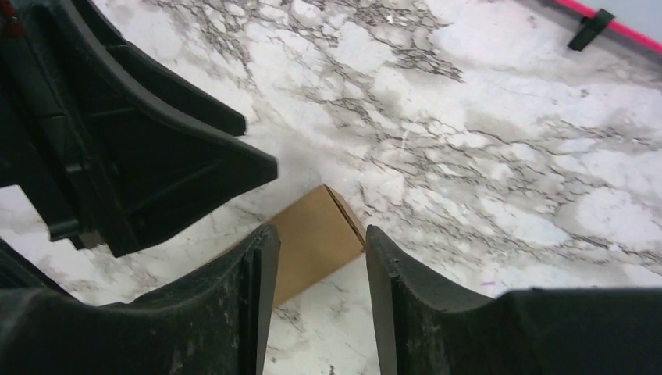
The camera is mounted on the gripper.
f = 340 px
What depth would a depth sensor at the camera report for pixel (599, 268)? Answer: 27.6 centimetres.
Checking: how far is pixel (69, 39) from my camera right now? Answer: 9.7 centimetres.
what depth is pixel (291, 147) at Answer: 32.3 centimetres.
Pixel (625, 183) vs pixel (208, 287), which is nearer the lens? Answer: Pixel (208, 287).
